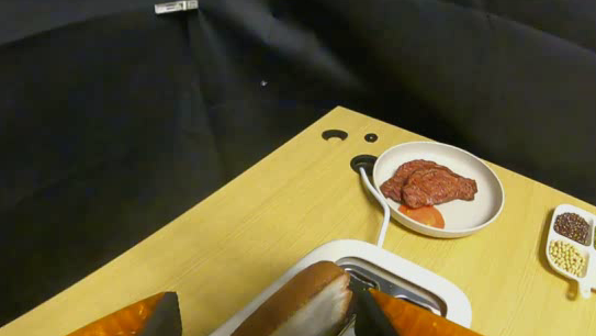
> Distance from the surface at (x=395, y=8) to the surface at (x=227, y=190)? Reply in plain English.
Looks like 18.4 inches.
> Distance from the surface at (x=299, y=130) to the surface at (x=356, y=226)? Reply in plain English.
Looks like 17.8 inches.
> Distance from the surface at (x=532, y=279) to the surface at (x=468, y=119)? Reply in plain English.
Looks like 14.2 inches.
